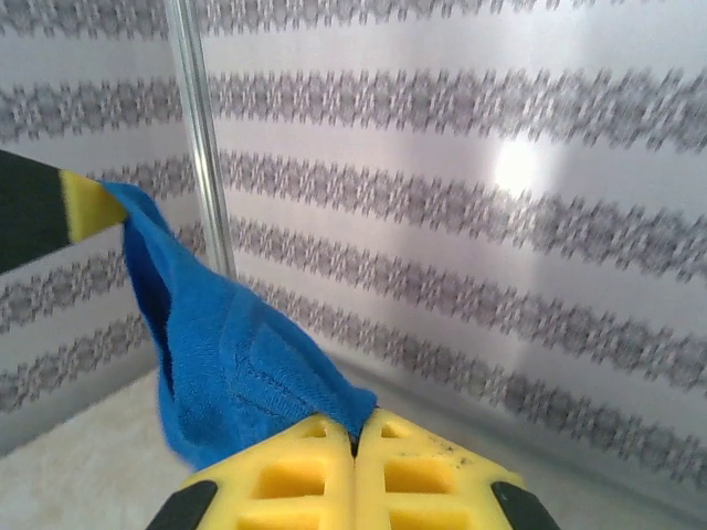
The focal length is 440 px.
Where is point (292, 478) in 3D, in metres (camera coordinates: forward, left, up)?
(0.072, 0.010, -0.035)

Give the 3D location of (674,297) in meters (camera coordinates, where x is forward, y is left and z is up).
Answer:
(0.474, -0.354, -0.031)

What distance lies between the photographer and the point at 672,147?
0.429m

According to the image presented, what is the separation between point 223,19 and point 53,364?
2.108 ft

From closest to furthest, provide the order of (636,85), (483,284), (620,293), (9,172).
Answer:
(9,172)
(636,85)
(620,293)
(483,284)

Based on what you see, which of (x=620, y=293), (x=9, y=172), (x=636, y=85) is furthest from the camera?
(x=620, y=293)

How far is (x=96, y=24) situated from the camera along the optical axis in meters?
0.652

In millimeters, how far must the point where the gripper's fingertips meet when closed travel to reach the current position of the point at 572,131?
490

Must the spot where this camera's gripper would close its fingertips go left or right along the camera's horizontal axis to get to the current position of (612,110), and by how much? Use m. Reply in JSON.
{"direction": "right", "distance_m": 0.268}

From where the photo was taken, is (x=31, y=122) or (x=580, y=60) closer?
(x=580, y=60)

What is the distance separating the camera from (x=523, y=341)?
60.3cm

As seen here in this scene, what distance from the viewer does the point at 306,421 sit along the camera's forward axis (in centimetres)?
8.3

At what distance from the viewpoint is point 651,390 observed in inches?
20.63

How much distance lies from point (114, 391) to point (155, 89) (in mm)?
546

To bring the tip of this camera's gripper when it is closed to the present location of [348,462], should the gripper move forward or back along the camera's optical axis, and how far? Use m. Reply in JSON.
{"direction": "back", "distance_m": 0.025}

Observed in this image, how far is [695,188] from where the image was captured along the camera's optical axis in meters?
0.430

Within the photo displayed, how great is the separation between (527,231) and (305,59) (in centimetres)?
40.8

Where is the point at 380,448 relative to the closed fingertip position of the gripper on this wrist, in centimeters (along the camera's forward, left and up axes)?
(-2.0, -0.4, 0.5)

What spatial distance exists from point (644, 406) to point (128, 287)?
0.833 m

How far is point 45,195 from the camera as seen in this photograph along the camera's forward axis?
0.197 metres

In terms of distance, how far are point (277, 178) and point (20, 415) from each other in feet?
1.880

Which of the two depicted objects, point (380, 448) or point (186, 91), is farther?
point (186, 91)

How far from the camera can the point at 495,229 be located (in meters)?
0.569

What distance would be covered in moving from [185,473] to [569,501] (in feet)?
1.717

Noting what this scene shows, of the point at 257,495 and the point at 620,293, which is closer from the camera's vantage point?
the point at 257,495

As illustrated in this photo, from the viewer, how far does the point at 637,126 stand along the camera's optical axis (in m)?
0.439

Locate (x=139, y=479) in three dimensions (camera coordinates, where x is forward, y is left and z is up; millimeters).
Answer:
(605, 301, -296)
